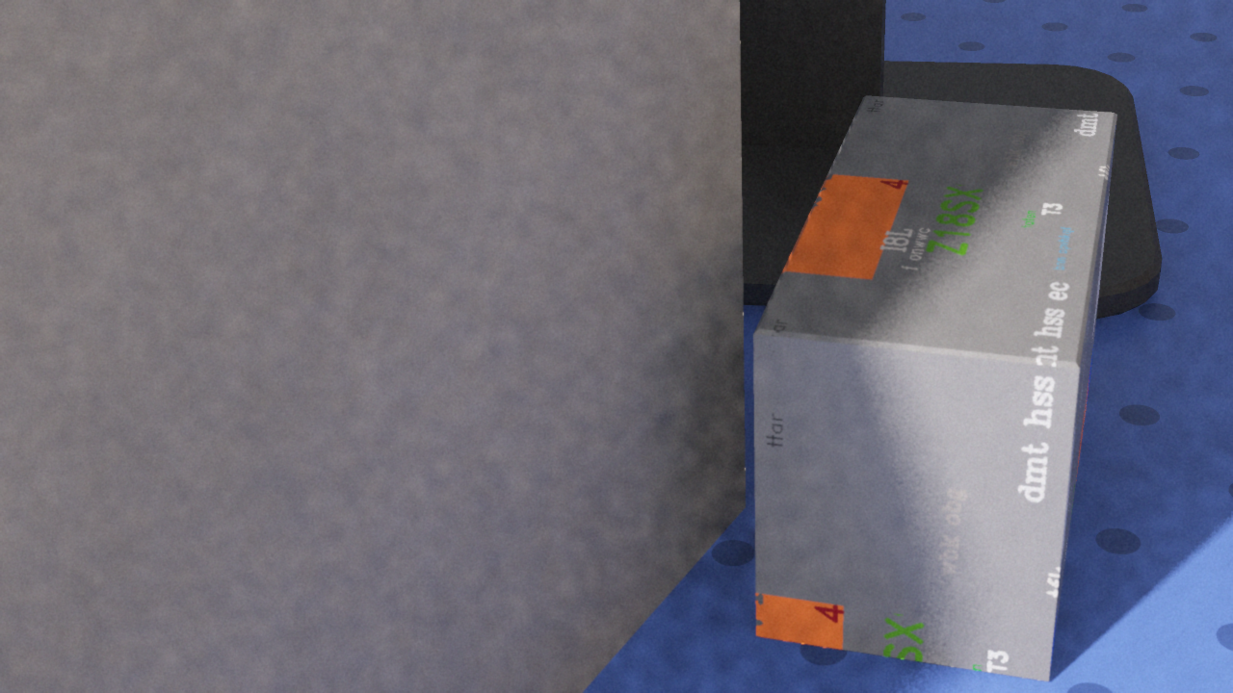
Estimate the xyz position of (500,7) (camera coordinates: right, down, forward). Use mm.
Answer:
(-18, -54, 281)

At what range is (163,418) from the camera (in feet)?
0.768

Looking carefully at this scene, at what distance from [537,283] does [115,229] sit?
0.103 meters

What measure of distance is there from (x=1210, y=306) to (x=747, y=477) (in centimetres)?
15.2

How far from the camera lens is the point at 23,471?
0.215 m

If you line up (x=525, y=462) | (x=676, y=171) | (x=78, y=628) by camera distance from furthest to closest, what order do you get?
1. (x=676, y=171)
2. (x=525, y=462)
3. (x=78, y=628)

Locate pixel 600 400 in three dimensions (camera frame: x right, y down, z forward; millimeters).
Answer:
(-3, 10, 341)

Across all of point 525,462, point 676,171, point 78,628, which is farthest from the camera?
point 676,171

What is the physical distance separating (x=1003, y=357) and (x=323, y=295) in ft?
0.433

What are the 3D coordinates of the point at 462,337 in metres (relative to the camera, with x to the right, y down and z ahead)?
(-0.025, -0.002, 0.293)

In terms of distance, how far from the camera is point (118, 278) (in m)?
0.221

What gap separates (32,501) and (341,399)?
60mm

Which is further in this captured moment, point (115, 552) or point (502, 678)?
point (502, 678)

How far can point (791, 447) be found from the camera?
0.347m

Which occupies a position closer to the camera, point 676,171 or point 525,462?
point 525,462

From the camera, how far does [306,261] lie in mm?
253

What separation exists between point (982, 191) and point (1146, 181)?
17.5 centimetres

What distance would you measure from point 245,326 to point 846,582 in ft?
0.524

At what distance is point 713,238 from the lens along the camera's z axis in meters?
0.368

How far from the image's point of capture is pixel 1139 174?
540 millimetres

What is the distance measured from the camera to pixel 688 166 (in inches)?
13.80

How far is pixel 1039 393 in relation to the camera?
0.325m
